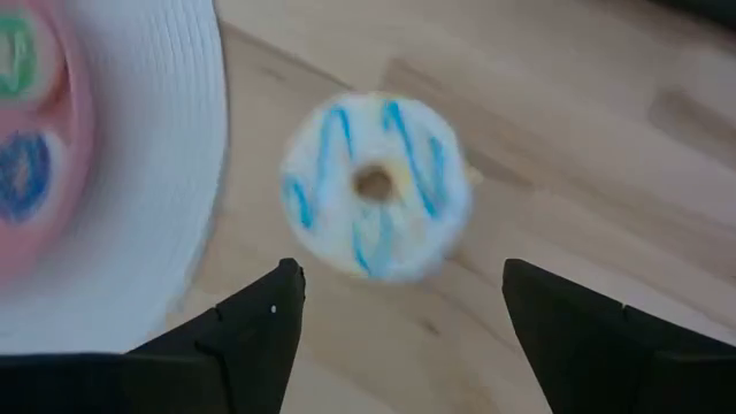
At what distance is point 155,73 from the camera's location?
197 millimetres

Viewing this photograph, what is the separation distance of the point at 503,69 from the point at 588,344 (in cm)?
14.0

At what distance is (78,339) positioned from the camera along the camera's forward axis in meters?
0.21

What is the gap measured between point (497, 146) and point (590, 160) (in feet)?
0.14

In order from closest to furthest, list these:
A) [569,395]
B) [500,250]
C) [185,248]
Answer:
[569,395] → [500,250] → [185,248]

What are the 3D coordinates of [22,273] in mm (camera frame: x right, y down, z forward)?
(-198, 36, 211)

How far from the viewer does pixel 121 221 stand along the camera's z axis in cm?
20.1

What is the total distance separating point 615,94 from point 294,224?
0.510 feet

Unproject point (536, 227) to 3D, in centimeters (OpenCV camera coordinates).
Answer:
(7.8, 0.8, 17.3)

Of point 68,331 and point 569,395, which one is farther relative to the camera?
point 68,331

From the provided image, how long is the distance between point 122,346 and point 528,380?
21.2 centimetres

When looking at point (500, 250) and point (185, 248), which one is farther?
point (185, 248)

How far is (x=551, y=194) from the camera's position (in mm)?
172

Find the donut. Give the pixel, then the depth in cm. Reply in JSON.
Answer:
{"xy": [376, 186], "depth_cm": 15.8}

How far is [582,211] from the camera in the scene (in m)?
0.17

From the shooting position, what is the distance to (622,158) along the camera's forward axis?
6.59 inches

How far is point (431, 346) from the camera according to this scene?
7.10 inches

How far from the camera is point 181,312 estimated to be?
200 mm
